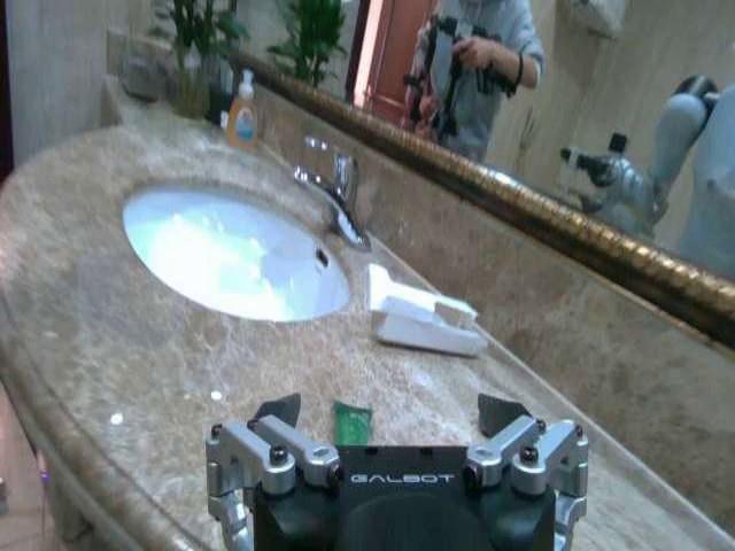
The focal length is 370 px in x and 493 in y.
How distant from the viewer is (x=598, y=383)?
1.491 ft

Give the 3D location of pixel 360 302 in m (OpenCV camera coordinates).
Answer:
(-0.013, 0.021, 0.549)

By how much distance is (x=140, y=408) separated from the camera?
0.953 ft

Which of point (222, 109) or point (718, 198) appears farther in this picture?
point (222, 109)

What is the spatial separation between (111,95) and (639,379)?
4.663 feet

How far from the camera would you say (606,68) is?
2058mm

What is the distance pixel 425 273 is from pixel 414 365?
231 millimetres

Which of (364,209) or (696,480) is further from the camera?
(364,209)

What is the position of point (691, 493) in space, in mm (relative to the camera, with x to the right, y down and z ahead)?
(334, 163, 382)

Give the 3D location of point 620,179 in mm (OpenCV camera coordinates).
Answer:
(667, -205, 978)

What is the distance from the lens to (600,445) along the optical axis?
43.2 cm

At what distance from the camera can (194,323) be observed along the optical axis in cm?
39.3

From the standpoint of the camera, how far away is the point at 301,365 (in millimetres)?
393

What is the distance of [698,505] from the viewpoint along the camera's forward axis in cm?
37.7

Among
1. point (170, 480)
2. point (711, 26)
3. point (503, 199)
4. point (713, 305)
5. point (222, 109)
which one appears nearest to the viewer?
point (170, 480)

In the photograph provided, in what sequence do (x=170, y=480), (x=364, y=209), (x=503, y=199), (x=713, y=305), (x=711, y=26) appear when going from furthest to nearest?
1. (x=711, y=26)
2. (x=364, y=209)
3. (x=503, y=199)
4. (x=713, y=305)
5. (x=170, y=480)

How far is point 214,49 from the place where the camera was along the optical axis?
118.2 cm

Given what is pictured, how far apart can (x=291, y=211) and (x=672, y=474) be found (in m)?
0.683

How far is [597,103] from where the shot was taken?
6.807 ft

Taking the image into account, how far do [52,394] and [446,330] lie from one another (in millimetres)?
401

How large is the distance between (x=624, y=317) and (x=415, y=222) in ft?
1.161

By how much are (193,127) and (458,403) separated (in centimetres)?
97.4
